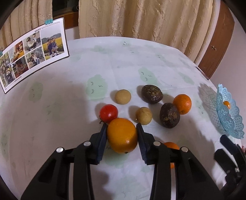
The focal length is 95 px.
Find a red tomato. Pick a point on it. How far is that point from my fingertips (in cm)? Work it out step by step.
Where the fingertips would meet: at (121, 126), depth ≈ 13.1 cm
Red tomato: at (109, 113), depth ≈ 12.4 cm
Forward = object depth - fingertip depth = 12.4 - 13.1 = -0.7 cm
Right of the fingertips ≈ -1.7 cm
Down from the fingertips ≈ -1.9 cm
Distance = sqrt(forward^2 + right^2 + down^2) = sqrt((-0.7)^2 + (-1.7)^2 + (-1.9)^2) = 2.6 cm
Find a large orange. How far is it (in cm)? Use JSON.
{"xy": [122, 135], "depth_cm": 9.5}
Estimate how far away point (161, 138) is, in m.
0.130
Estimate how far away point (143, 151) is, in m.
0.079
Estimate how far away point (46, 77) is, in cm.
18.2
